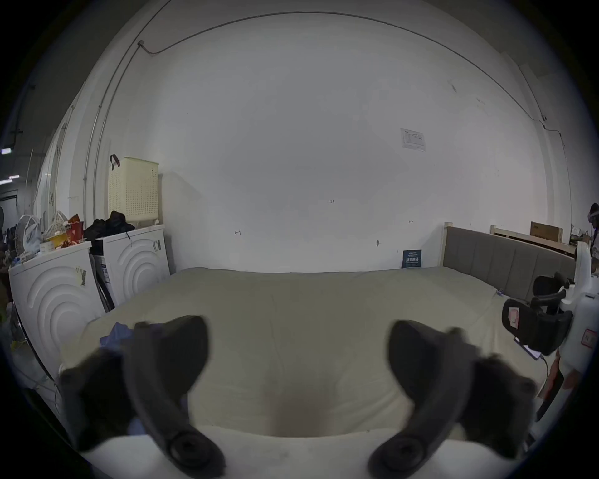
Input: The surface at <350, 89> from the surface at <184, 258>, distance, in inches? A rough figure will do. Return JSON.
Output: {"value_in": 72}
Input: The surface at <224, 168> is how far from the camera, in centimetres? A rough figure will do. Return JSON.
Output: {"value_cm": 111}
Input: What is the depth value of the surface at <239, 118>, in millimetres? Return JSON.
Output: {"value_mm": 1038}
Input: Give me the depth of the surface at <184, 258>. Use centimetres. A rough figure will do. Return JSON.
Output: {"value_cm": 122}
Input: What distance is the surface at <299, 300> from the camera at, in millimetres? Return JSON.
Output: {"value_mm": 768}
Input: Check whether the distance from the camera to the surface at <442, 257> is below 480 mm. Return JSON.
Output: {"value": false}
